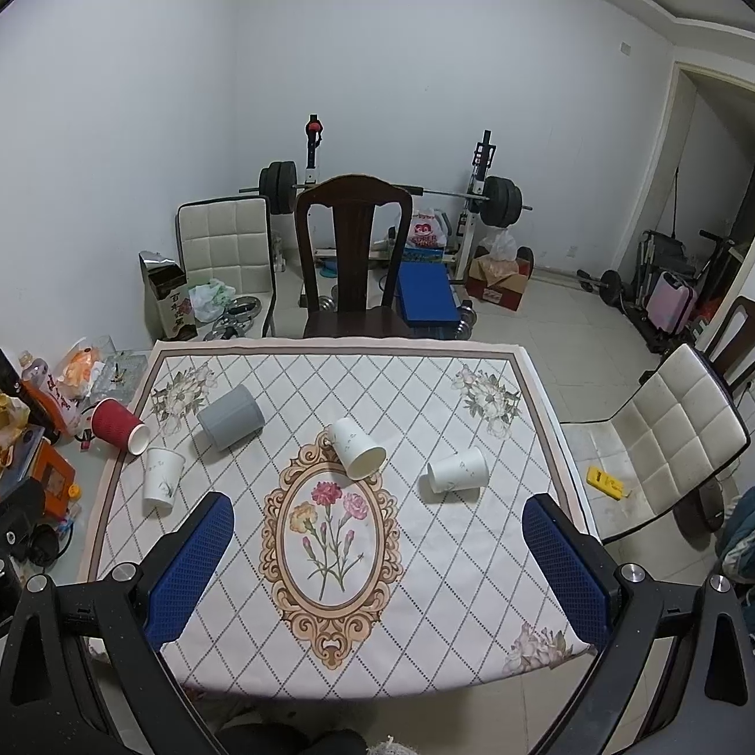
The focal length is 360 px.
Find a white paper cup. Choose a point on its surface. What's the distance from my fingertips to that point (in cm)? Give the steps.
Where the fingertips would meet: at (379, 493), depth ≈ 12.9 cm
White paper cup: at (358, 452), depth ≈ 54.3 cm
Ahead = object depth − fingertip depth = 54.3 − 12.9 = 41.4 cm
Right of the fingertips ≈ -2.9 cm
Down from the fingertips ≈ 5.1 cm
Distance = √(ahead² + right² + down²) = √(41.4² + (-2.9)² + 5.1²) = 41.8 cm
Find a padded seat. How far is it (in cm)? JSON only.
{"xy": [681, 428], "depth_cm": 78.5}
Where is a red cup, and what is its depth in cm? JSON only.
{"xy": [117, 425], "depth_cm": 52.8}
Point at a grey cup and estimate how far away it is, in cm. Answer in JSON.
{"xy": [229, 417], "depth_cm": 56.0}
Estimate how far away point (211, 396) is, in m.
0.672
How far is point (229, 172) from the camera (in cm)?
164.9
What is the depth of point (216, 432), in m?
0.547
